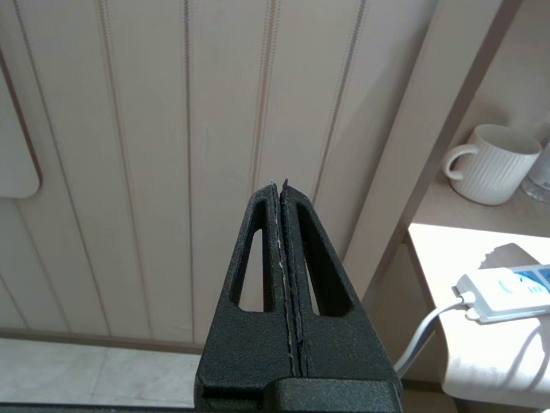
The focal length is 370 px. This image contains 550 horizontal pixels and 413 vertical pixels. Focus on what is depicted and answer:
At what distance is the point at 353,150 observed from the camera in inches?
25.12

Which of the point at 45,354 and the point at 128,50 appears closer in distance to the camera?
the point at 128,50

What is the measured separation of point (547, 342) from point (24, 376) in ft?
4.27

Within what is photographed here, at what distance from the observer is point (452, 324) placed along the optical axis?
437 millimetres

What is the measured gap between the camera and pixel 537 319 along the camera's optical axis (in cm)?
45.9

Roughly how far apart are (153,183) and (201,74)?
245 mm

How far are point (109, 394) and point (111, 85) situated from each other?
0.93m

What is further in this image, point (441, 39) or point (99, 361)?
point (99, 361)

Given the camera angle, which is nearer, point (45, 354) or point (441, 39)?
point (441, 39)

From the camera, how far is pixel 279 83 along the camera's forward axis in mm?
568

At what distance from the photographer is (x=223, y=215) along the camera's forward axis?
2.471 feet

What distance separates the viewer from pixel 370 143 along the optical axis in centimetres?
62.7

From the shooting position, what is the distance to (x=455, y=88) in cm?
39.8

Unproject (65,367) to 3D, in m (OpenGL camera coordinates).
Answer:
(-0.657, -0.506, -1.104)

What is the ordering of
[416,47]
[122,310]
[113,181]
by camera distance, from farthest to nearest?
[122,310], [113,181], [416,47]

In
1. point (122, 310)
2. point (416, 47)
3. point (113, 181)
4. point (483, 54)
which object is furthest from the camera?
point (122, 310)

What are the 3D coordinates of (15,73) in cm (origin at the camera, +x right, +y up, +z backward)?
(-41.6, 21.3, -56.4)

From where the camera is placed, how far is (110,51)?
1.787 ft

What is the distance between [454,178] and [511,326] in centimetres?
25.5

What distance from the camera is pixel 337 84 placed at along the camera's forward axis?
56.6 centimetres

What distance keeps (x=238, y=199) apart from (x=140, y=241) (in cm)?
26.9

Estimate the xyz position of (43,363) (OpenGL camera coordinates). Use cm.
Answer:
(-72.9, -49.5, -110.6)

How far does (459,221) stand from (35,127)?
0.72m
